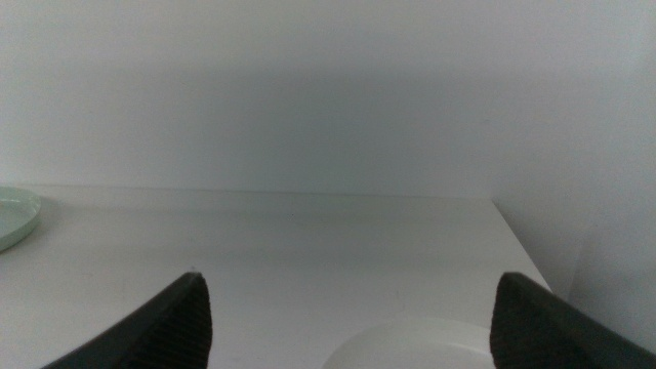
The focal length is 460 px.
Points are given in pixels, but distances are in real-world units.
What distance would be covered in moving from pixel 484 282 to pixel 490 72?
11.09 inches

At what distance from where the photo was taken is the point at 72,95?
2.076ft

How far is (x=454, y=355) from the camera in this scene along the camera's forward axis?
1.212 ft

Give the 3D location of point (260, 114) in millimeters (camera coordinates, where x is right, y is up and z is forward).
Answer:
(-92, 95, 634)

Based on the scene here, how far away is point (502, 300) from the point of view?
113 millimetres

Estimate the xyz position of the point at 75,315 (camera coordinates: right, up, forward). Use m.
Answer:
(-0.219, -0.114, 0.403)

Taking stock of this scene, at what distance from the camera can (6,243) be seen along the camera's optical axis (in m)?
0.50

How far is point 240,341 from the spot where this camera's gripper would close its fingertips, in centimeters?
29.4

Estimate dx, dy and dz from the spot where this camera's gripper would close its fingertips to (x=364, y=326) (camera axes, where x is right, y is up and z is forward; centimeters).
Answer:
(2.5, -9.3, 28.8)

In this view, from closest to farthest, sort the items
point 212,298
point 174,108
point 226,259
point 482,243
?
point 212,298 → point 226,259 → point 482,243 → point 174,108

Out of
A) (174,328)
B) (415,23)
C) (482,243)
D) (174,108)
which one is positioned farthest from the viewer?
(174,108)

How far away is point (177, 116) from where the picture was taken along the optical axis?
63.9 cm

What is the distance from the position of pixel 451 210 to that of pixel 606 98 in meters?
0.24

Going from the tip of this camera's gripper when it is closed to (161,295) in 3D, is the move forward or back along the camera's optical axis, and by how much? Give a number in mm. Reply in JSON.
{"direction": "back", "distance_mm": 17}

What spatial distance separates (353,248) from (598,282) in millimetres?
366

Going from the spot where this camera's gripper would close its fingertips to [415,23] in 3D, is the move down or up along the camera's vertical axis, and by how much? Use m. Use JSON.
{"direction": "up", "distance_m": 0.233}

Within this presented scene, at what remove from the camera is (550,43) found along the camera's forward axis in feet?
1.92

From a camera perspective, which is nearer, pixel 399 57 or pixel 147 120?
pixel 399 57

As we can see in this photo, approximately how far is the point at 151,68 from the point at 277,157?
0.664 ft

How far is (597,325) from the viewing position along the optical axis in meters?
0.09

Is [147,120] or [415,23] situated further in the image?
[147,120]

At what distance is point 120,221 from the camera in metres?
0.56

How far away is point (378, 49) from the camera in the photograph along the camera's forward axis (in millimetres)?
596

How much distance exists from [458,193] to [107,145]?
0.51 m

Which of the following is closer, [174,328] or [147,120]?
[174,328]

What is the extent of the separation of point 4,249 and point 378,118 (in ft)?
1.52

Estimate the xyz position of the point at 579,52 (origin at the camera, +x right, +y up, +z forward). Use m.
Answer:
(0.317, 0.165, 0.587)
